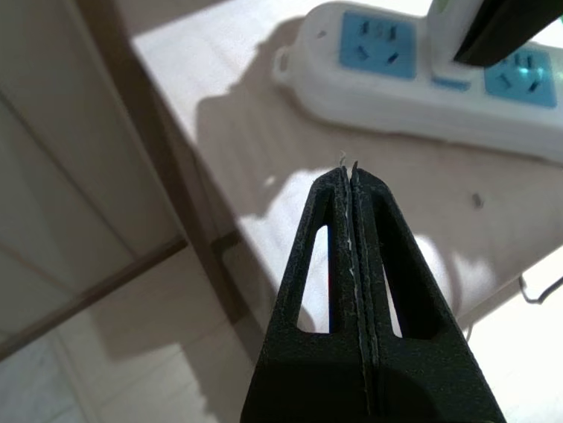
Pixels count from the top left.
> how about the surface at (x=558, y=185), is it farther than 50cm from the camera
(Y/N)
N
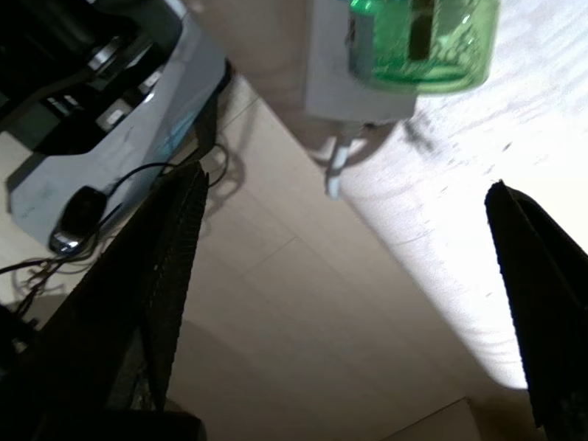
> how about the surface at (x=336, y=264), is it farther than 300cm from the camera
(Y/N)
N
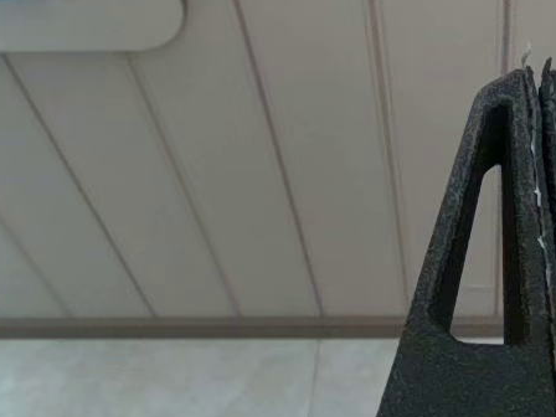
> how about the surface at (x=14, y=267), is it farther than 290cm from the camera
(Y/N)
N
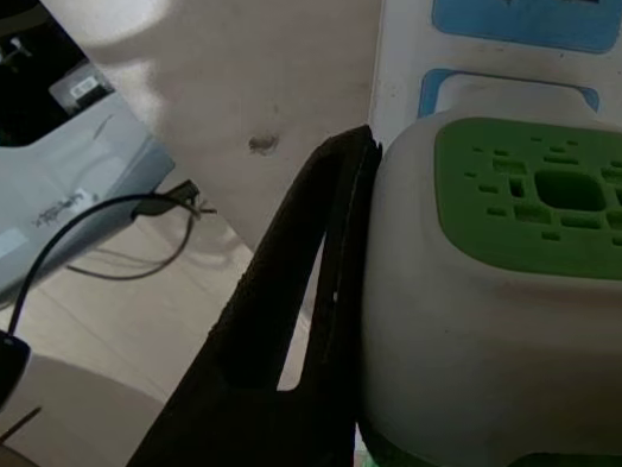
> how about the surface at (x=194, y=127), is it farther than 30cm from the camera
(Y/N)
N
